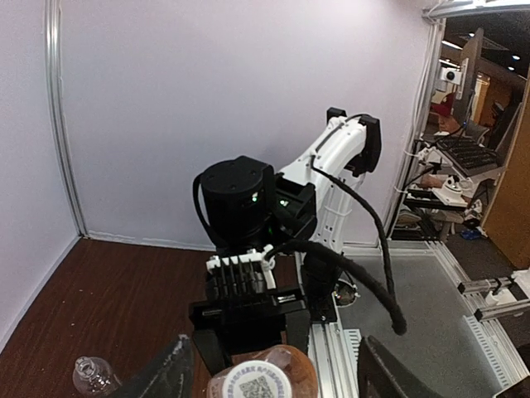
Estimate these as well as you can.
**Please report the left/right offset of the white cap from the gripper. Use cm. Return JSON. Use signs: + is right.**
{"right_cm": -0.6}

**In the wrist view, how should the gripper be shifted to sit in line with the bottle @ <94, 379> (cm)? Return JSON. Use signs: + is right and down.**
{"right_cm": -25.1, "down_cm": 25.0}

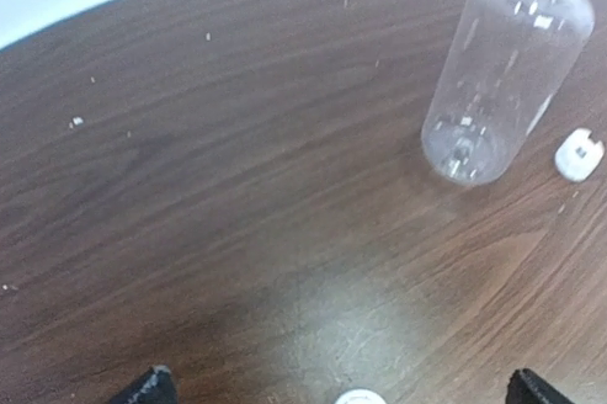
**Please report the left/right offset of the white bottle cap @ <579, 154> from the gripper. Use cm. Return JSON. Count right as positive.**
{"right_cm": 18.6}

